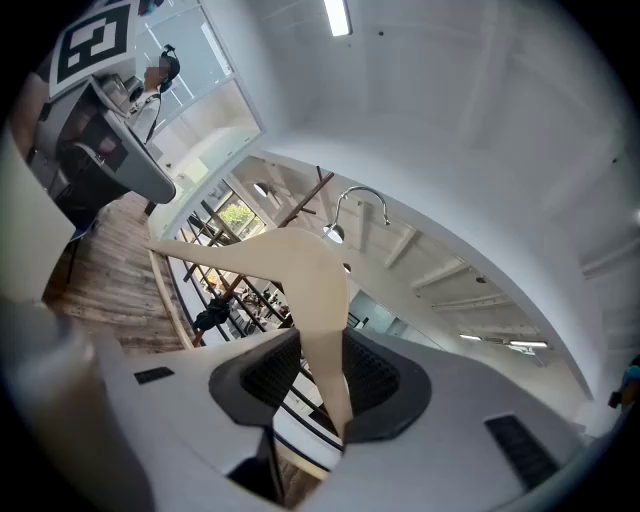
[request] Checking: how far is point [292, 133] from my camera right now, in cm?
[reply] Estimated at 210.9cm.
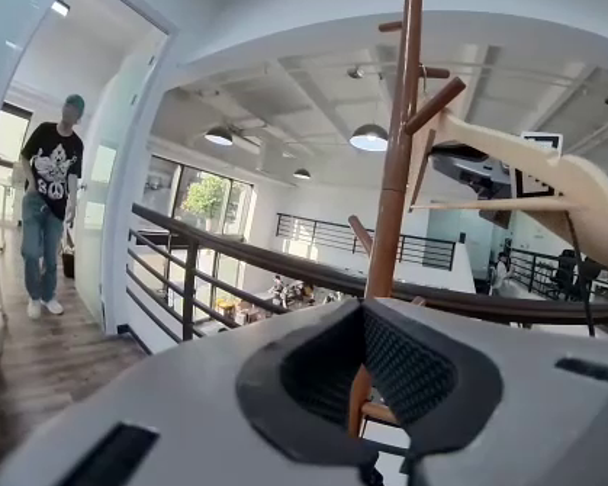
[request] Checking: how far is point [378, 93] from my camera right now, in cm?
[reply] Estimated at 304.0cm.
